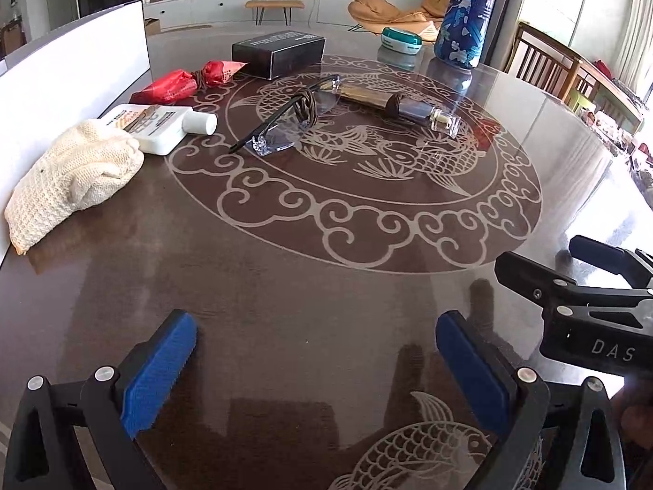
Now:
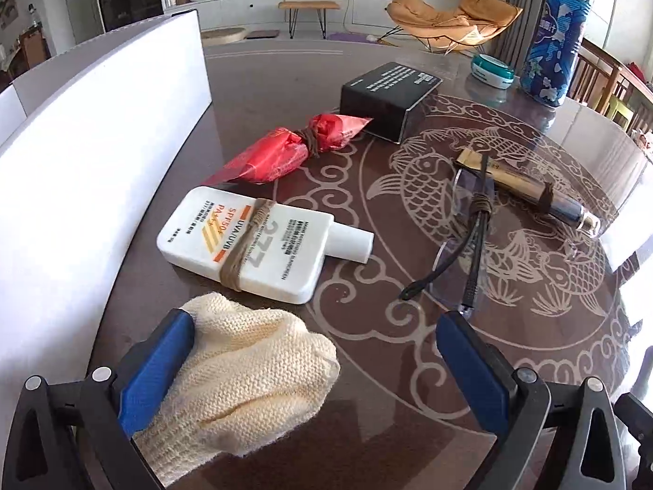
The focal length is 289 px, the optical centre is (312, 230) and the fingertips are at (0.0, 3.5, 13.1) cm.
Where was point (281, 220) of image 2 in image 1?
[161, 113]
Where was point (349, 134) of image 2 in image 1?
[228, 72]
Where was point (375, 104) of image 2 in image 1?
[255, 54]
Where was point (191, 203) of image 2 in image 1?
[114, 112]
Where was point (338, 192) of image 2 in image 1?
[211, 106]
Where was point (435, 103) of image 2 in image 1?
[324, 58]
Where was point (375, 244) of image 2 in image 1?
[220, 126]
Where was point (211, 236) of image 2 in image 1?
[119, 124]
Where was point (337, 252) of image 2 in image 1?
[190, 127]
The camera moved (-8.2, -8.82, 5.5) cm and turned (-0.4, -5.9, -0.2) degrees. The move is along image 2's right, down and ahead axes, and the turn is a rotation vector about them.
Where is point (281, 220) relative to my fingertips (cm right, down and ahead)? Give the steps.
Match in image 1: (161, 113)
Lens distortion: too large to triangulate
Estimated depth ≈ 14.6 cm
Right of the camera = (x − centre x) × depth ÷ focal length = (281 − 312) × 14.6 ÷ 289 = -1.6 cm
Down from the camera = (y − centre y) × depth ÷ focal length = (220 − 230) × 14.6 ÷ 289 = -0.5 cm
From the fingertips = (right, down, depth) − fingertips = (-1.6, -0.5, 14.6) − (0.0, 3.5, 13.1) = (-1.6, -4.0, 1.5) cm
Is that point where the fingertips would close? no
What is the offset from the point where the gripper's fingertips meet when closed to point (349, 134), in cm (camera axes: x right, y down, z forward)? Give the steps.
Match in image 1: (228, 72)
Lens distortion: too large to triangulate
Estimated depth ≈ 19.6 cm
Right of the camera ≈ 2.6 cm
Down from the camera ≈ -6.7 cm
From the fingertips = (right, down, depth) − fingertips = (2.6, -6.7, 19.6) − (0.0, 3.5, 13.1) = (2.6, -10.2, 6.5) cm
Is that point where the fingertips would close? no
